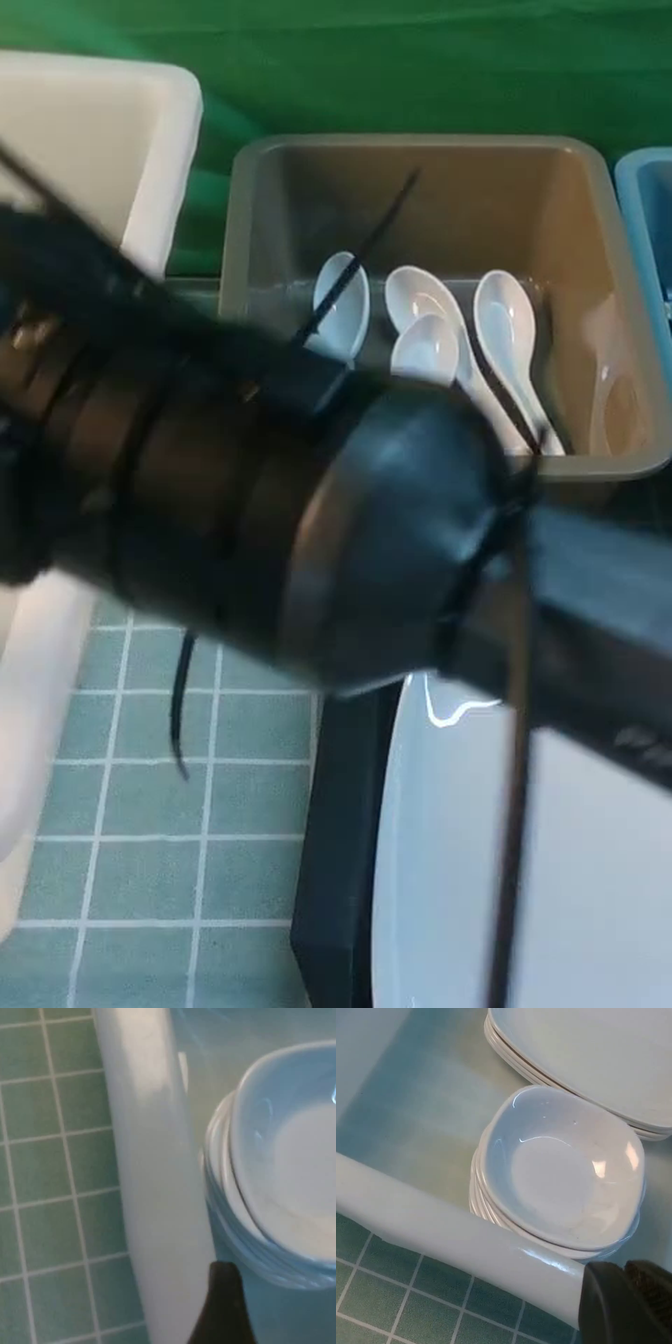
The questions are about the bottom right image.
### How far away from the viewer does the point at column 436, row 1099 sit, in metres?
About 0.442m from the camera.

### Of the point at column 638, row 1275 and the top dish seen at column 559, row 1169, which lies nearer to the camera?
The point at column 638, row 1275 is closer to the camera.

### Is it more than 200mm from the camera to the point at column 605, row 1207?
yes

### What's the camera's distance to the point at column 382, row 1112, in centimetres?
Around 41.8cm.

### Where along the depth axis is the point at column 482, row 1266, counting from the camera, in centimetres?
It's roughly 23.6cm from the lens.

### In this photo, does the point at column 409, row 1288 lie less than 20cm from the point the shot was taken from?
no

